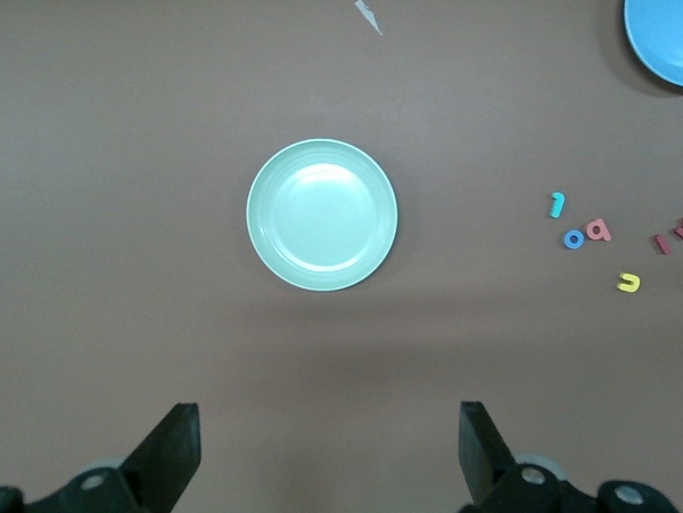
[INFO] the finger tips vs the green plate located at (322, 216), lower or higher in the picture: lower
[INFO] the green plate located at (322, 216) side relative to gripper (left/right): left
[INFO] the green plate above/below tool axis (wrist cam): up by 2.5 inches
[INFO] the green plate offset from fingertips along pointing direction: 17.2 inches
